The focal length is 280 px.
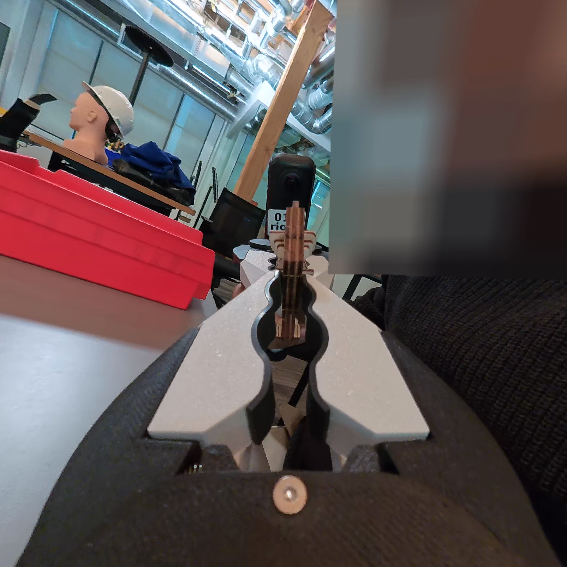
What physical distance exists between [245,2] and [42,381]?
5030 mm

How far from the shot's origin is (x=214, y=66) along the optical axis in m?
4.564

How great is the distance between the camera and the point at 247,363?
81mm

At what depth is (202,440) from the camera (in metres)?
0.062

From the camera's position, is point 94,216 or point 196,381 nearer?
point 196,381

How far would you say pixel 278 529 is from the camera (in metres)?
0.044

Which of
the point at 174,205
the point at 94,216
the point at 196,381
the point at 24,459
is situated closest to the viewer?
the point at 196,381

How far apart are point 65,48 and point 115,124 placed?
19.288ft

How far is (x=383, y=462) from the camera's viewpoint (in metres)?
0.058

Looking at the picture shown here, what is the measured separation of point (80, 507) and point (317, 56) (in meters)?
3.577

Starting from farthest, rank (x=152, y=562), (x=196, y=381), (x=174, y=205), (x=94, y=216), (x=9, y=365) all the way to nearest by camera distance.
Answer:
(x=174, y=205)
(x=94, y=216)
(x=9, y=365)
(x=196, y=381)
(x=152, y=562)

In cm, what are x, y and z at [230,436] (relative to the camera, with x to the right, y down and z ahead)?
(-1.2, 3.5, 6.4)

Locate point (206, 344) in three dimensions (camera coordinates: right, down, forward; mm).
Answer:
(-24, 19, 88)

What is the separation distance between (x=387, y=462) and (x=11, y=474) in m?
0.183

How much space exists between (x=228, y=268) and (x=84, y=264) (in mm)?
1903

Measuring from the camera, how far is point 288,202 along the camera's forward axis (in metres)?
0.291

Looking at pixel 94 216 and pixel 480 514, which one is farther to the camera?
pixel 94 216

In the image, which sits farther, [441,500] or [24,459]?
[24,459]

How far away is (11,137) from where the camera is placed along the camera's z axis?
297.4 cm

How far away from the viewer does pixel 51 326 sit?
0.866ft

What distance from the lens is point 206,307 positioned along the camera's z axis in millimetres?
495

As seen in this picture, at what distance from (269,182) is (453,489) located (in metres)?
0.274

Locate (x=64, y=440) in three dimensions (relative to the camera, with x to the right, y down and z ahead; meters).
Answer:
(-0.127, 0.092, 0.165)
